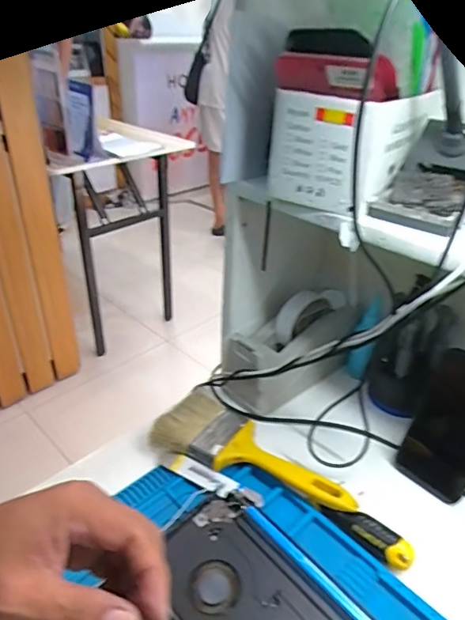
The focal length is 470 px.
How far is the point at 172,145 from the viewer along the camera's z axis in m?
1.64

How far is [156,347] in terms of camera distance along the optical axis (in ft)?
6.18

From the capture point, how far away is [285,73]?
372mm

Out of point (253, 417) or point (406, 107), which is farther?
point (253, 417)

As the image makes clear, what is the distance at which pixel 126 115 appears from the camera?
264.4cm

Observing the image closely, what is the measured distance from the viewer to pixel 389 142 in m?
0.40

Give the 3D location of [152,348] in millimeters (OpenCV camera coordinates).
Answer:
(-320, 153, 1868)

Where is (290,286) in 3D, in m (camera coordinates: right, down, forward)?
(0.079, -0.032, 0.635)

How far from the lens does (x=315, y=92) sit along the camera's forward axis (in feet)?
1.24

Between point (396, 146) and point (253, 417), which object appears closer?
point (396, 146)

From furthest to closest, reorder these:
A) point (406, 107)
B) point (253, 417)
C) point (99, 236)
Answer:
point (99, 236)
point (253, 417)
point (406, 107)

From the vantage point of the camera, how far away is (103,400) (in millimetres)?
1756

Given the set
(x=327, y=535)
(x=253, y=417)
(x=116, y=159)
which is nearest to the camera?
(x=327, y=535)

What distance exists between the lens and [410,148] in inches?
17.81

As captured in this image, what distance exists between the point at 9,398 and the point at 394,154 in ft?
5.55

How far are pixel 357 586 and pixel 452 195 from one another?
1.166 feet

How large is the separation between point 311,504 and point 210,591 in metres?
0.14

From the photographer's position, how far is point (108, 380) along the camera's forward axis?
5.805 feet

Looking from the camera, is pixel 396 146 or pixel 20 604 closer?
pixel 20 604

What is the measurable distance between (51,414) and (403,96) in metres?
1.61

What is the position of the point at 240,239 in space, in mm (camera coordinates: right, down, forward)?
(9, -80, 528)

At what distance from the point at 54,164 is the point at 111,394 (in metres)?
0.84

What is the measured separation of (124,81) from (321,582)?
259.5 centimetres
